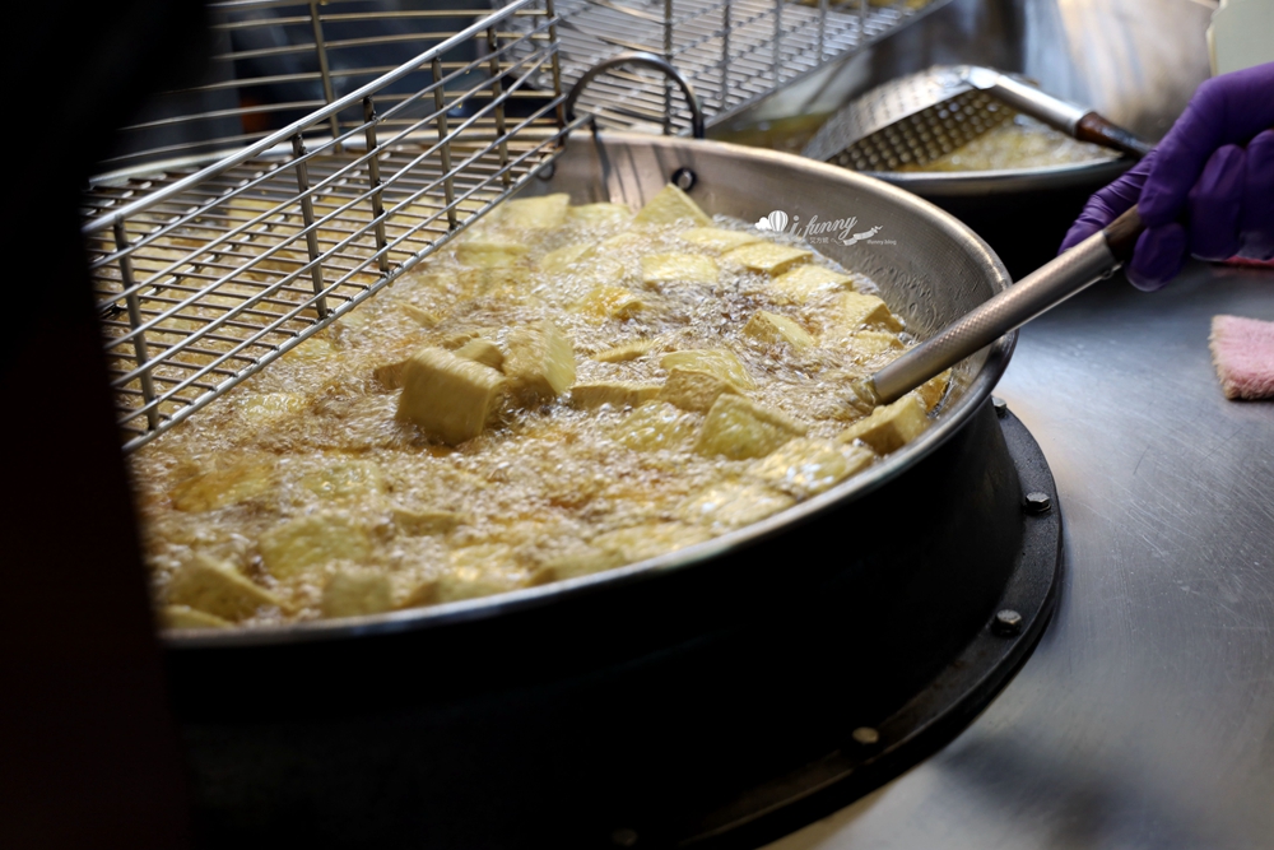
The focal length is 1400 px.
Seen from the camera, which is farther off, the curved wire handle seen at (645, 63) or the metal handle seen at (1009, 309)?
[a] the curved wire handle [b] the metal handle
a
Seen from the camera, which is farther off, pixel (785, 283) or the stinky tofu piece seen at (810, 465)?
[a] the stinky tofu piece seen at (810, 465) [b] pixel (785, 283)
b
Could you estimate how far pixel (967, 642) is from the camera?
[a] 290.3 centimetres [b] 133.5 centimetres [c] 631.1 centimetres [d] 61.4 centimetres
d
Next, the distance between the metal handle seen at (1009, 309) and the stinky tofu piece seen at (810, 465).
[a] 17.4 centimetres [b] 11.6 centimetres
b
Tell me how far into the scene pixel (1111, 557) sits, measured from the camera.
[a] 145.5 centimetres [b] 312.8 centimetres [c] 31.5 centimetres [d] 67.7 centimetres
d
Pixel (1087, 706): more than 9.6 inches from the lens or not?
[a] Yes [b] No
a
